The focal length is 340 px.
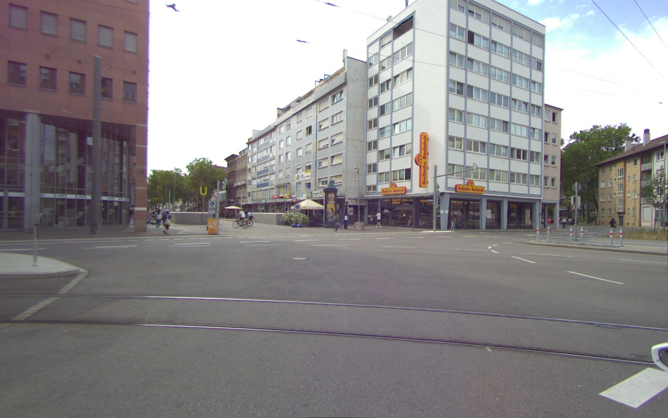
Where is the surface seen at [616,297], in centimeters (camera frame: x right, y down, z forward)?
(512, 151, 626)

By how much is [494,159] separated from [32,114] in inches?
1606

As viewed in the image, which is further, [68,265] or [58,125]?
[58,125]

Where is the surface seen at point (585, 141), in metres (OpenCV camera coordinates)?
(57.75, -15.68, 79.63)

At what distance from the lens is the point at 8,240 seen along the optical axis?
14651 millimetres

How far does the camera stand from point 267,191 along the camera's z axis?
2867 inches

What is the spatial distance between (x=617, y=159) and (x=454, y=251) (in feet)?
245

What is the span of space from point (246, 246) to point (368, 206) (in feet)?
118

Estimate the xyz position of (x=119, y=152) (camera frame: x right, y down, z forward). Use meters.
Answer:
(-17.16, -4.46, 27.14)

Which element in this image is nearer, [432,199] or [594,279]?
[594,279]

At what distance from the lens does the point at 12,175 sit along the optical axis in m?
23.4

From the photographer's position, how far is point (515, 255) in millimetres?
11255

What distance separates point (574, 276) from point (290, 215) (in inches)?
1466

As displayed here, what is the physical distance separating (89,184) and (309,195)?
3396 centimetres

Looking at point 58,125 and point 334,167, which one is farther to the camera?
point 334,167

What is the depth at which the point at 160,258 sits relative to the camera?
373 inches

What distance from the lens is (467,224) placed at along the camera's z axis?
39857 mm

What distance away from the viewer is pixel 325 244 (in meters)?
13.6

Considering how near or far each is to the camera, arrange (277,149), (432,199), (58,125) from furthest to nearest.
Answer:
(277,149)
(432,199)
(58,125)

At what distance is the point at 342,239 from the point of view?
55.0ft

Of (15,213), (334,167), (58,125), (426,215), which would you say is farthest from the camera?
(334,167)

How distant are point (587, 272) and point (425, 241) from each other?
8.78 metres

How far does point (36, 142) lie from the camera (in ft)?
66.5
